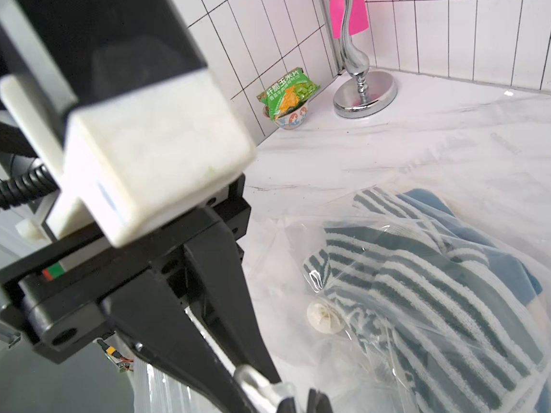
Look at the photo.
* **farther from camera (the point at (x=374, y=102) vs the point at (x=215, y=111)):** point at (x=374, y=102)
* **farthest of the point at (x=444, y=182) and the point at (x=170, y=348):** point at (x=444, y=182)
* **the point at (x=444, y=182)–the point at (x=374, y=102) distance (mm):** 281
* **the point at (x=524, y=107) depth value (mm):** 552
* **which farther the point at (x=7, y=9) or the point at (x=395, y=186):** point at (x=395, y=186)
